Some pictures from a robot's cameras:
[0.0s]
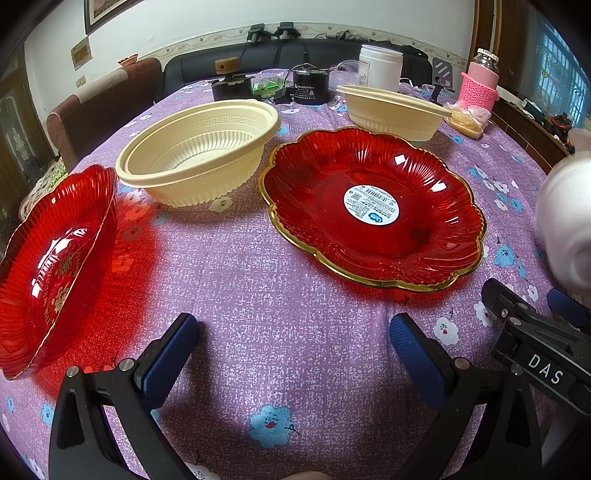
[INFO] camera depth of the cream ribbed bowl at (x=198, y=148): 8 in
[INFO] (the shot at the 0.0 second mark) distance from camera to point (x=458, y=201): 6 in
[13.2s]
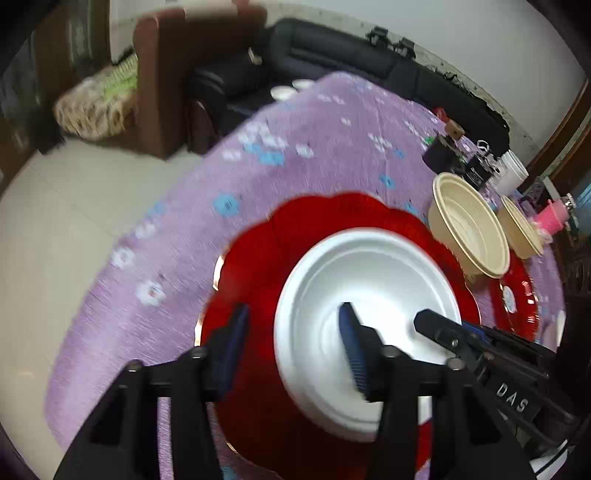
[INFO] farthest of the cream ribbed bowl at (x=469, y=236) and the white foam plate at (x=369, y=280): the cream ribbed bowl
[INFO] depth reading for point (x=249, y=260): 5 in
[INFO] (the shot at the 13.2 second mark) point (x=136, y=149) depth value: 44 in
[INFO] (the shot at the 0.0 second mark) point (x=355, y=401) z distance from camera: 3 in
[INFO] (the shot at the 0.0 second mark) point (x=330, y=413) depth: 3 in
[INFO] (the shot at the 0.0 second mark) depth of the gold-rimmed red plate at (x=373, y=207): 6 in
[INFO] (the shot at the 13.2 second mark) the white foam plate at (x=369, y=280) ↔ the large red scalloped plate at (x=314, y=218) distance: 2 in
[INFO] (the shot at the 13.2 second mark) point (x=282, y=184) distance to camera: 8 in
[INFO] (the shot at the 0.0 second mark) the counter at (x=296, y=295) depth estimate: 5 in
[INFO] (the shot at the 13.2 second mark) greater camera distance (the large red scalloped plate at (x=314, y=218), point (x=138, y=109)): point (x=138, y=109)
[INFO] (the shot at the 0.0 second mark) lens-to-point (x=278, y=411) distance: 3 in
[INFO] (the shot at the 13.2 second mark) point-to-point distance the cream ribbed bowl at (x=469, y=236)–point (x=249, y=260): 12 in
